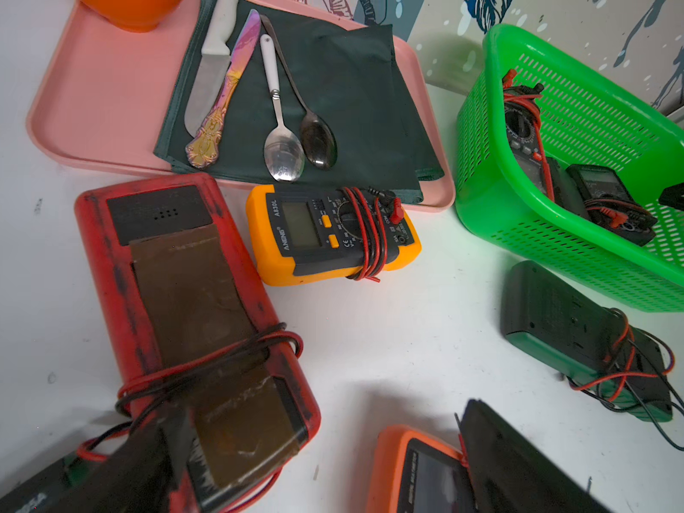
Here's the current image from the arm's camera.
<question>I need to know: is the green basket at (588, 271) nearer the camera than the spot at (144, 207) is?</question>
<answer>No.</answer>
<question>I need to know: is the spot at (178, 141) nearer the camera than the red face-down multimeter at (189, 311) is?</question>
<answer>No.</answer>
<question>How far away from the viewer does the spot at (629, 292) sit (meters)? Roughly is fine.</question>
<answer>Maybe 0.34 meters.</answer>
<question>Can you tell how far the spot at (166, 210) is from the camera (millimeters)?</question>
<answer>Around 180 millimeters.</answer>
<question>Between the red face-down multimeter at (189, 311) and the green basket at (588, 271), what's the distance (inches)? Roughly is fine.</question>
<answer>About 15 inches.</answer>
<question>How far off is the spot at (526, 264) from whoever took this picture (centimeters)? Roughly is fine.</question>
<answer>Somewhere near 31 centimeters.</answer>
